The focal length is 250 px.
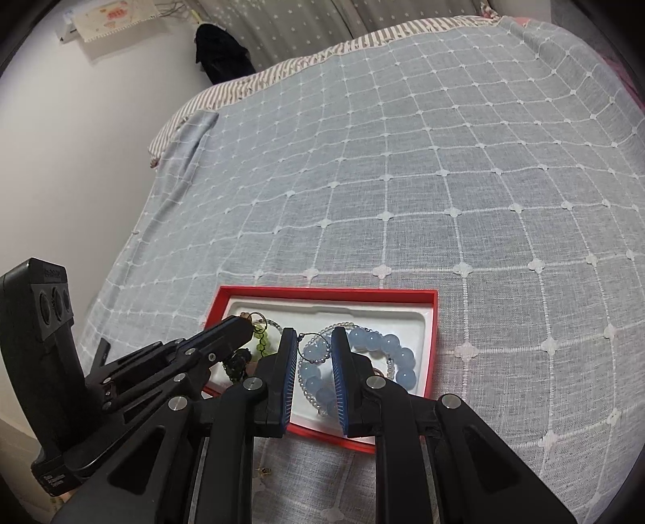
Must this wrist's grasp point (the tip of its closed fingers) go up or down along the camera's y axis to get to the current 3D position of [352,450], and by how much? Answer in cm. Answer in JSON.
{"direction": "down", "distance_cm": 9.1}

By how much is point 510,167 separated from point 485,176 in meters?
0.043

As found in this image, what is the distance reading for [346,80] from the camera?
1.598 ft

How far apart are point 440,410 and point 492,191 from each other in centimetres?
24.4

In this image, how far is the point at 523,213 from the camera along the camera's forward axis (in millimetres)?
174

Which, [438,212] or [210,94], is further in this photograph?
[210,94]

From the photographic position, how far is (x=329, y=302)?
0.554 feet

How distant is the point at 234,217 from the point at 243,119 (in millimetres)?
496

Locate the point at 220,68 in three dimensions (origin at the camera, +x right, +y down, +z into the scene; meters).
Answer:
(-0.889, -1.906, 1.609)

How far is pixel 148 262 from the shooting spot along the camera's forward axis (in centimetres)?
50.2

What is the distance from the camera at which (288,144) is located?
50.2cm

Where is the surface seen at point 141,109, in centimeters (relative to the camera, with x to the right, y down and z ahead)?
(-135.2, -126.6, 124.8)

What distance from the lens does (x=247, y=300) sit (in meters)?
0.206

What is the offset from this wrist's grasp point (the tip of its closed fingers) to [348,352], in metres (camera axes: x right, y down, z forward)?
(0.013, -0.003, -0.030)

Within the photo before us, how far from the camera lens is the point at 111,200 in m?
1.199

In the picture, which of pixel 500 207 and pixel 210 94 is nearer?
pixel 500 207

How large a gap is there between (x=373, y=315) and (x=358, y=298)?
0.57 inches

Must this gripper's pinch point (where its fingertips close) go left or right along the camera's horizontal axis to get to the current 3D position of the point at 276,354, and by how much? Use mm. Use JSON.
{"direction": "left", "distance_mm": 17}

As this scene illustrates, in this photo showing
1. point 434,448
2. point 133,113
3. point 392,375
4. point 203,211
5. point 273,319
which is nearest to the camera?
point 434,448

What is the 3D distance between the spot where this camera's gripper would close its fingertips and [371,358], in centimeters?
4.0

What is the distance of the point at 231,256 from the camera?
1.091 ft

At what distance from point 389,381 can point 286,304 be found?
0.118 metres

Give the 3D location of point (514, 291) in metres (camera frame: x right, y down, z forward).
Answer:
(0.156, 0.015, 0.147)

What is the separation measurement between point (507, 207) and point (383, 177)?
0.158 metres

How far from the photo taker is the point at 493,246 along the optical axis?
6.98 inches

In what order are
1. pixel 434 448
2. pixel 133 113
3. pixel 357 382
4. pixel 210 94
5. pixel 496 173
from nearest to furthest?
pixel 434 448 → pixel 357 382 → pixel 496 173 → pixel 210 94 → pixel 133 113
